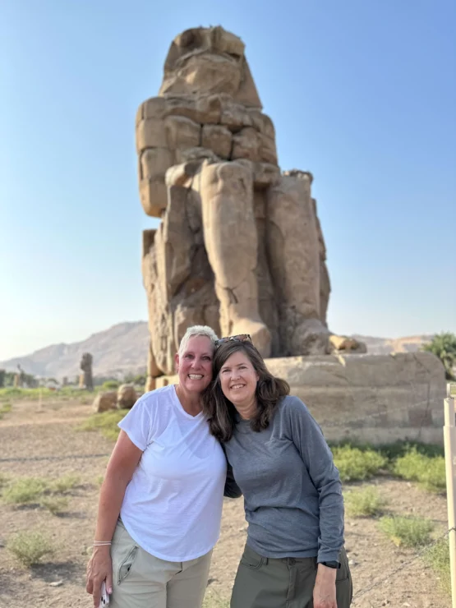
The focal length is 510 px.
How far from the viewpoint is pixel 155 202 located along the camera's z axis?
22.8 feet

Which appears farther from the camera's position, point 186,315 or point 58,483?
point 186,315

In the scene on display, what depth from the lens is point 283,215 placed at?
597 centimetres

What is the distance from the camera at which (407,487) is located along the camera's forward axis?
4062 mm

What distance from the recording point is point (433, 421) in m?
5.03

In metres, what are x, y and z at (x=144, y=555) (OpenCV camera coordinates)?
(-0.24, 0.73, 1.49)

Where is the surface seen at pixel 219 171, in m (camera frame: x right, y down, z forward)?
(-0.09, -1.44, 5.57)

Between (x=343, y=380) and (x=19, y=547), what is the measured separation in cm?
310

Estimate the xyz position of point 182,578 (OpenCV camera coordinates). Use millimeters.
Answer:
(-138, 837, 1568)

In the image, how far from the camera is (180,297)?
626 centimetres

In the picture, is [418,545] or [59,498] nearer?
[418,545]

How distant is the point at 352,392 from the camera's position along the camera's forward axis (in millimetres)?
4863

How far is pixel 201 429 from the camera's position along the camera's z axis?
1.61 metres

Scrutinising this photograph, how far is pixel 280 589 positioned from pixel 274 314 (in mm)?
4663

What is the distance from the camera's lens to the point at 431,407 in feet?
16.6

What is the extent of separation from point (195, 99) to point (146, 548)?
21.6ft

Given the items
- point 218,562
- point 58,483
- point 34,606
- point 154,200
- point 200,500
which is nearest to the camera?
point 200,500

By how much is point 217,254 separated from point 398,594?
3.72 m

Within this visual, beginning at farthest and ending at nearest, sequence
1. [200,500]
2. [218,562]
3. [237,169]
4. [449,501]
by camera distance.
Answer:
[237,169], [218,562], [449,501], [200,500]

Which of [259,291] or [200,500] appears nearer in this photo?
[200,500]

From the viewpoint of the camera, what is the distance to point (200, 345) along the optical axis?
1685mm

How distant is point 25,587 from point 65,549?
19.0 inches

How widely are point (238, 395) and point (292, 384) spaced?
11.0ft
